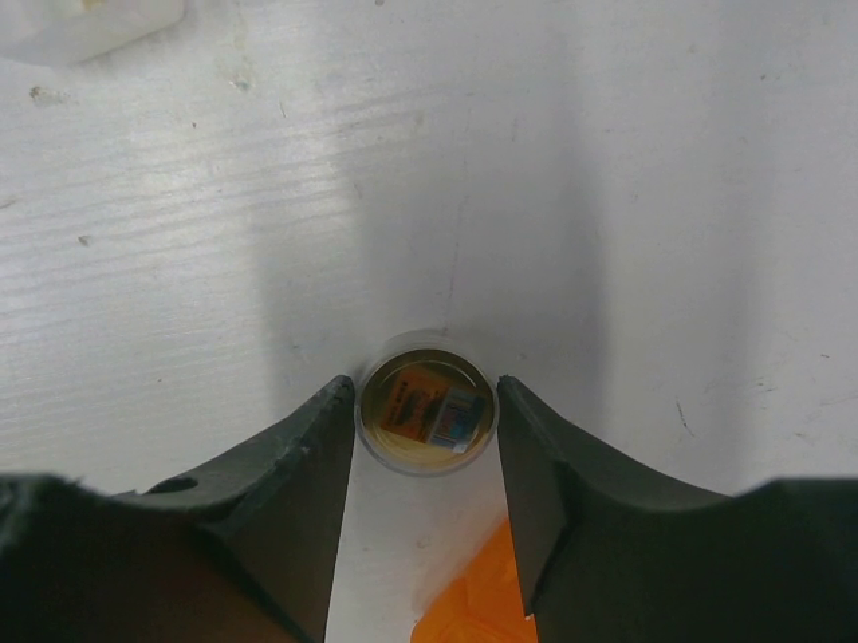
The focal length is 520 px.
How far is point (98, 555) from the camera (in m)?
0.039
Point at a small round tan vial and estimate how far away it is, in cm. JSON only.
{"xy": [426, 405], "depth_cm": 13.8}
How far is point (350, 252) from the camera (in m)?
0.142
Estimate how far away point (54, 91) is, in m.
0.128
